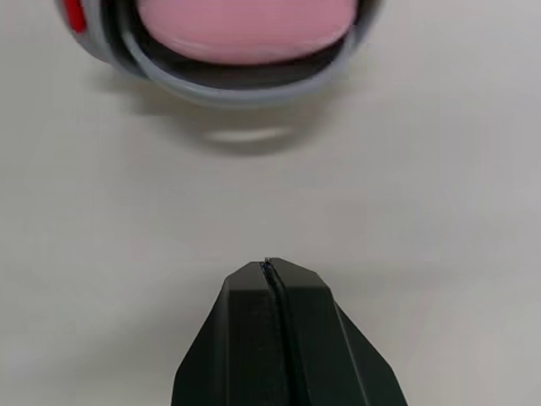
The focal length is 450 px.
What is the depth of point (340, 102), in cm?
11.8
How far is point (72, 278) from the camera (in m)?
0.10
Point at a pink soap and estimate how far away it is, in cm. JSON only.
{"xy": [215, 16], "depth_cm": 8.6}
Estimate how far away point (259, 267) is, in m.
0.09
